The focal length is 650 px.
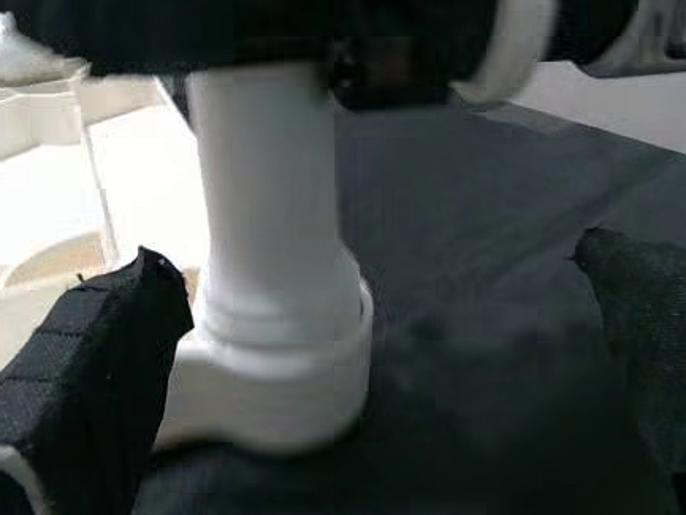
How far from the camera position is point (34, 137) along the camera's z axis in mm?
397

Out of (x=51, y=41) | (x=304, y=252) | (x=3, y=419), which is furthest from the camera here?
(x=304, y=252)

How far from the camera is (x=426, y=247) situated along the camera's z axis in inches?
12.19

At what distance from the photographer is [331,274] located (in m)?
0.192

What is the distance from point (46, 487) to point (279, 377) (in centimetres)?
12.9

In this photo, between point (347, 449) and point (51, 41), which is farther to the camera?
point (347, 449)

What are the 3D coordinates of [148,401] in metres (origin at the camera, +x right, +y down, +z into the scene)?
(-0.026, 0.019, 0.088)

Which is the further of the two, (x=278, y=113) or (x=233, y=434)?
(x=233, y=434)

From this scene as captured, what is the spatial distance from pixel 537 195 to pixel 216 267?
0.222 m

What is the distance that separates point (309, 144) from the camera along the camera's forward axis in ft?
0.533

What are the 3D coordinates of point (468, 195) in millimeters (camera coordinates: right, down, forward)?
(70, -34, 355)

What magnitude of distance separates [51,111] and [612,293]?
386 millimetres

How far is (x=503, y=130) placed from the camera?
17.19 inches

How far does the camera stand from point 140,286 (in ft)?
0.288

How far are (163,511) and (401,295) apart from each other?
0.129 meters

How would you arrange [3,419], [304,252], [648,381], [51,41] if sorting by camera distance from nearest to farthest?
[3,419] < [648,381] < [51,41] < [304,252]

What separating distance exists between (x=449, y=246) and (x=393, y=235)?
1.12 inches

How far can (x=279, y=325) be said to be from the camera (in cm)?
18.9

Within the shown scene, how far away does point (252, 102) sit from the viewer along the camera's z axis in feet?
0.487

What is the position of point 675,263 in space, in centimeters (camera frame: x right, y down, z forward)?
(4.5, 0.1, 8.6)

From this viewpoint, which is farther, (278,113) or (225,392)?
(225,392)

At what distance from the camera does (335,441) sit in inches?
8.30

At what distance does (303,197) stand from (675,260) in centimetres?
10.2
